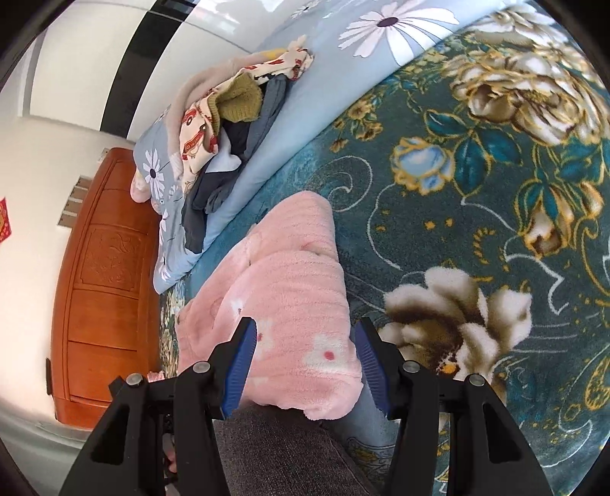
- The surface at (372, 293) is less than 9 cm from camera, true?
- No
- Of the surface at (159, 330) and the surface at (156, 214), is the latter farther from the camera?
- Yes
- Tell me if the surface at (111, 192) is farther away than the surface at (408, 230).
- Yes
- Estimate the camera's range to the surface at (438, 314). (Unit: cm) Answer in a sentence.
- The z-distance from the camera to the surface at (438, 314) is 17.5 cm.
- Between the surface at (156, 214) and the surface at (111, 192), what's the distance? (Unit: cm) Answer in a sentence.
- A string stretched from the surface at (156, 214) to the surface at (111, 192) would measure 36.5 cm.
